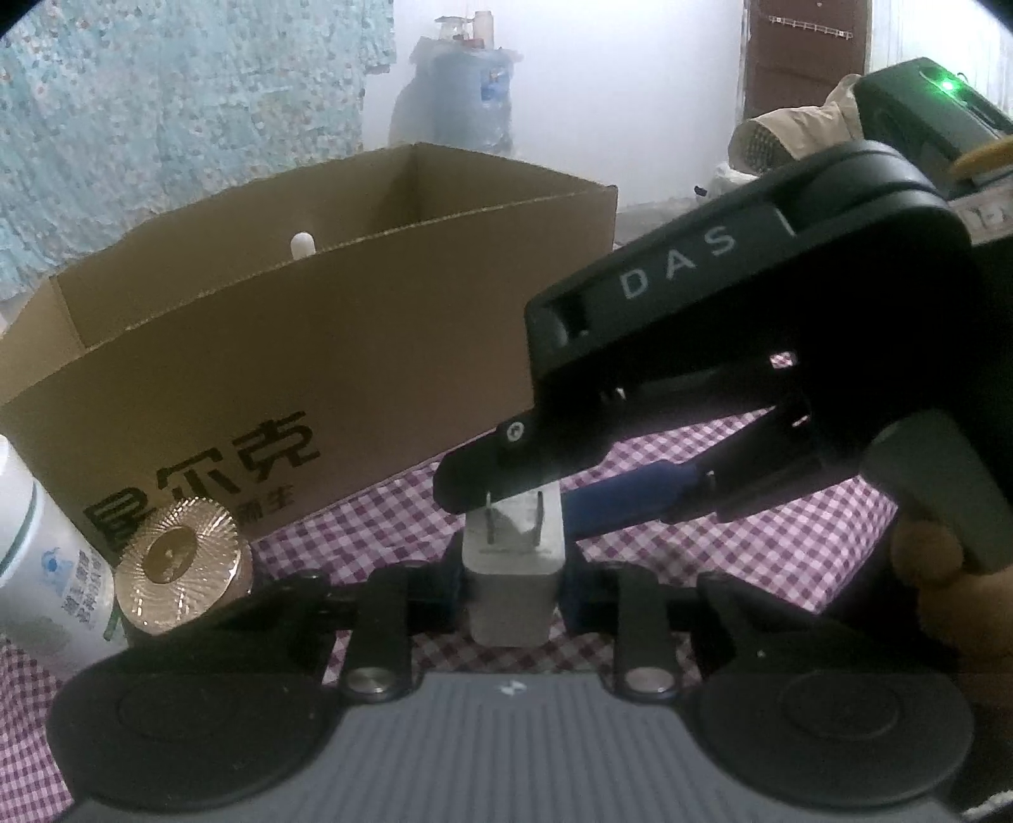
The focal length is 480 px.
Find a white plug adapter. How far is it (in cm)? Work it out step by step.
Pixel: (515, 582)
Edges: (465, 570), (564, 562)
Span in pixels = √((564 - 465)² + (570 - 562)²) = 99 px
Physical span ≈ 2.4 cm
Depth = focal length × physical span / span in pixels = 480 × 2.4 / 99 = 11.6 cm
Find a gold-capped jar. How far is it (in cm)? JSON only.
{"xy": [184, 563], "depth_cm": 13.7}
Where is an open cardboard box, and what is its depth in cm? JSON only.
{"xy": [304, 354], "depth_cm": 16.0}
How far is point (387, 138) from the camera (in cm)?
129.5
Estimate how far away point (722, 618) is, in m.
0.076
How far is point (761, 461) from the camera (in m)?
0.126
